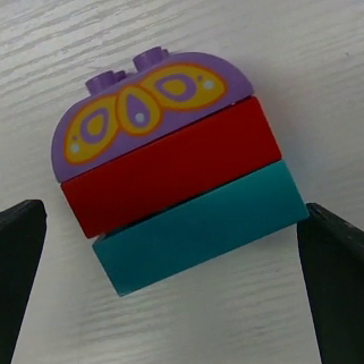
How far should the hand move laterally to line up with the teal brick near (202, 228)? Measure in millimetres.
right by 11 mm
